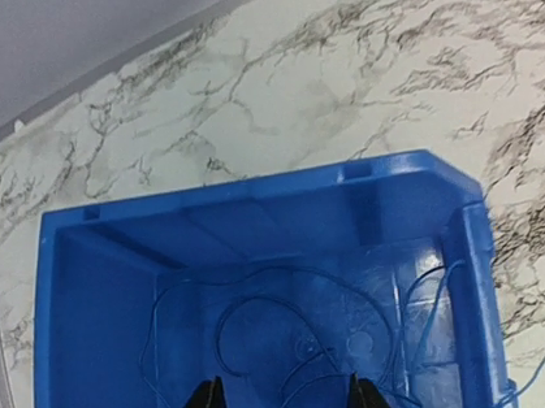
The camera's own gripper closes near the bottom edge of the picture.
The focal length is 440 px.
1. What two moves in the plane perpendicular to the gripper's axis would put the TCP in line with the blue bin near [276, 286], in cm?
0.6 centimetres to the left and 10.1 centimetres down
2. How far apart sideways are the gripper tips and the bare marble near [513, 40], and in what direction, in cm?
18.8 centimetres to the right
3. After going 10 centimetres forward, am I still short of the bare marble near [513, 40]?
yes
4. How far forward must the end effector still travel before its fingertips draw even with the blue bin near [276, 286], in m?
0.166 metres
